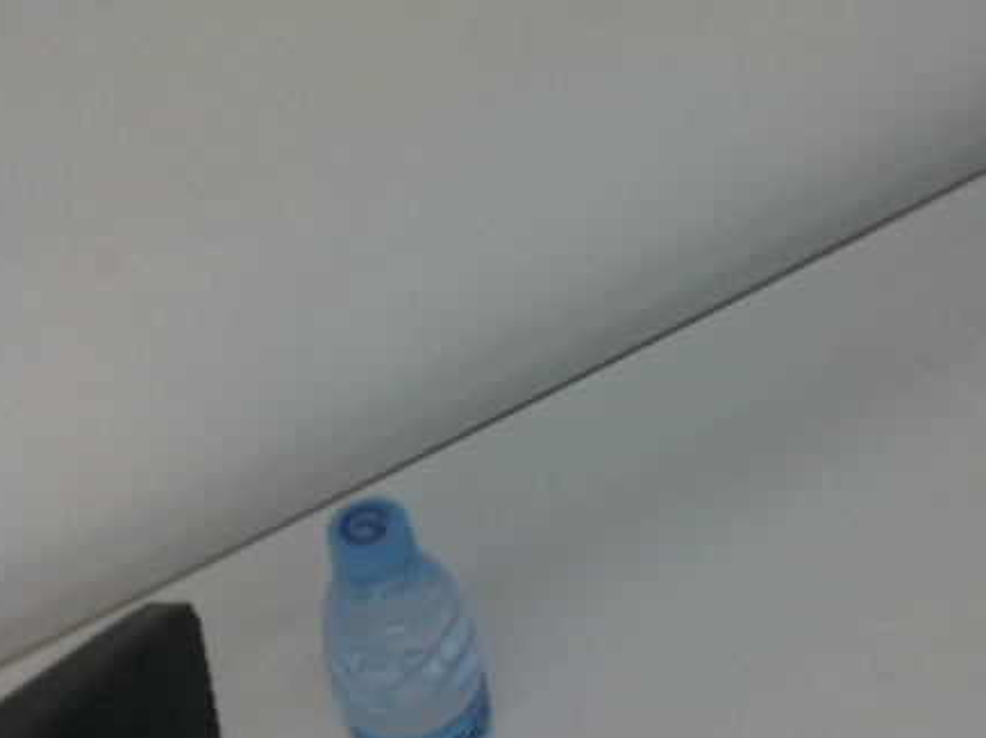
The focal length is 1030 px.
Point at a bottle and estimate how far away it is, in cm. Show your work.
Pixel: (403, 659)
Endpoints: (329, 663), (474, 627)
Size in pixels = √((474 - 329)² + (663 - 627)²) = 149 px
Actual size ≈ 6.2 cm
Distance = focal length · actual size / size in pixels = 1030 · 6.2 / 149 = 42.9 cm
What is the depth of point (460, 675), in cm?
44.4
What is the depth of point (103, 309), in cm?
52.3
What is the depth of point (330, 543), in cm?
39.7
